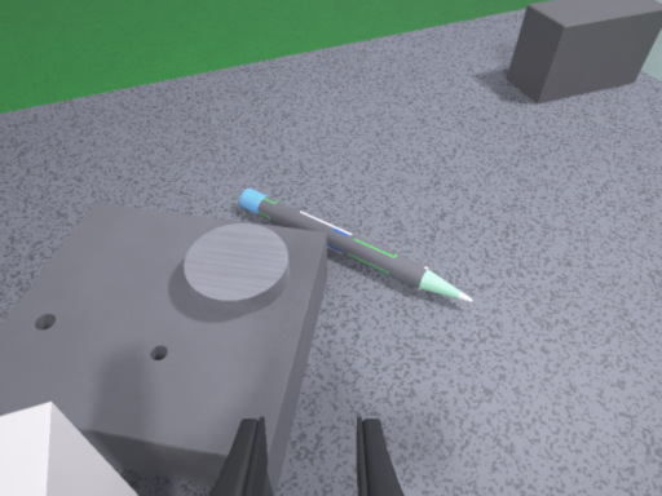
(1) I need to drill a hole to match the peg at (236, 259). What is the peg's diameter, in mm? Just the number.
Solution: 41
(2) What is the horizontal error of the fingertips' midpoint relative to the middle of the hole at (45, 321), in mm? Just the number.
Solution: 121
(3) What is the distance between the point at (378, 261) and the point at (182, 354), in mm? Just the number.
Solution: 105
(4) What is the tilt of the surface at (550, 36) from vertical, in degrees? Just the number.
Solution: 0
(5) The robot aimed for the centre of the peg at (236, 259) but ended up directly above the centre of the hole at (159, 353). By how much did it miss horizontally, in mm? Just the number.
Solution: 44
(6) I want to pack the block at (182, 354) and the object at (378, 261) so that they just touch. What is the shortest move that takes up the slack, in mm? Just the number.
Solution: 16
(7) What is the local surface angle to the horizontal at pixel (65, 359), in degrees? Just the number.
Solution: 0
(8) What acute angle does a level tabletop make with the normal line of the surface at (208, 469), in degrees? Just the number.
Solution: 0
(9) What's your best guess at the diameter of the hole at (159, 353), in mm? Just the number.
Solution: 6
